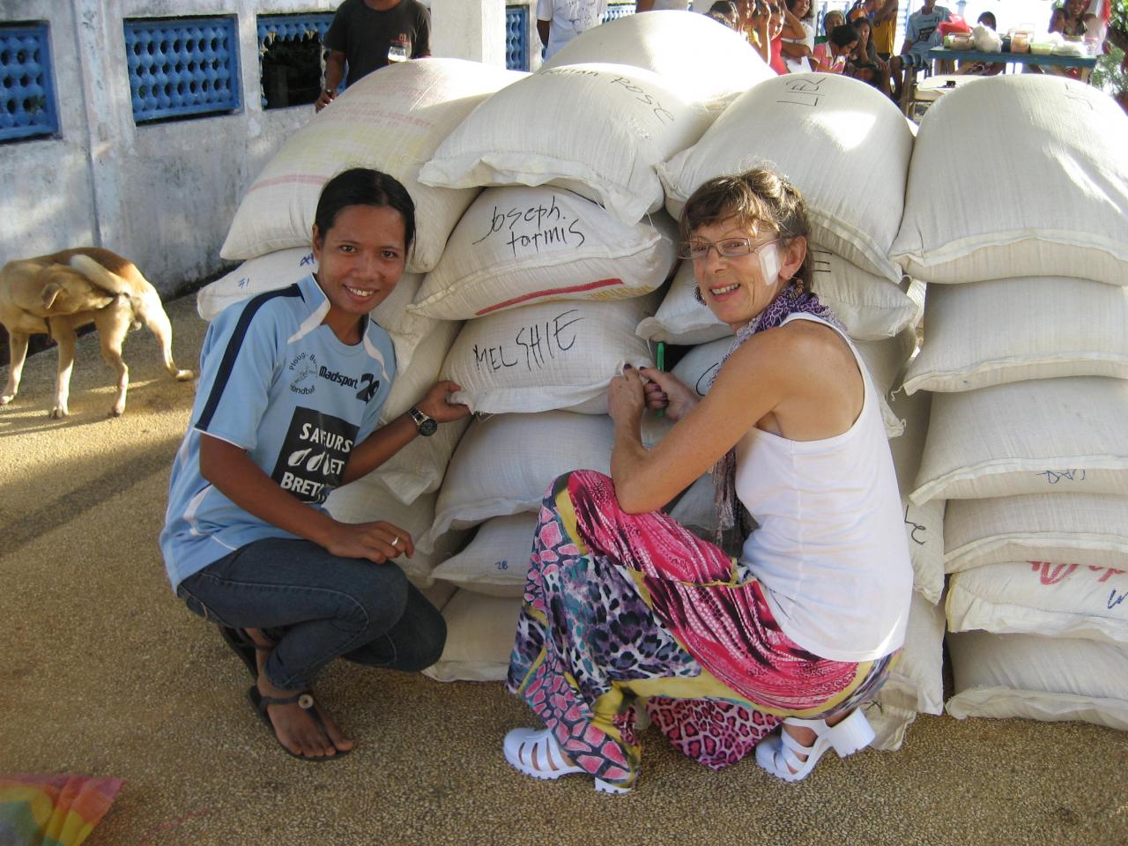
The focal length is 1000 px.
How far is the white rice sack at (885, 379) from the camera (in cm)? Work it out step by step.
Edge pixels: (882, 340), (901, 435)
Actual span ≈ 21.7 cm
Apparent span = √((901 − 882)² + (435 − 340)²) = 97 px
Depth = focal length × actual span ÷ apparent span = 1000 × 21.7 ÷ 97 = 223.7 cm
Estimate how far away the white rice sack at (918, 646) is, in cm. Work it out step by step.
Edge pixels: (941, 603), (906, 708)
Actual span ≈ 22.1 cm
Apparent span = √((941 − 906)² + (708 − 603)²) = 111 px
Depth = focal length × actual span ÷ apparent span = 1000 × 22.1 ÷ 111 = 199.1 cm
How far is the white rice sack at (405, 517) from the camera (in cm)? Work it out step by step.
Edge pixels: (329, 498), (433, 583)
Actual span ≈ 31.3 cm
Apparent span = √((433 − 329)² + (583 − 498)²) = 134 px
Depth = focal length × actual span ÷ apparent span = 1000 × 31.3 ÷ 134 = 233.6 cm
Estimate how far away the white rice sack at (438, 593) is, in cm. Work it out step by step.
Edge pixels: (421, 586), (446, 605)
Actual span ≈ 7.5 cm
Apparent span = √((446 − 421)² + (605 − 586)²) = 31 px
Depth = focal length × actual span ÷ apparent span = 1000 × 7.5 ÷ 31 = 241.9 cm
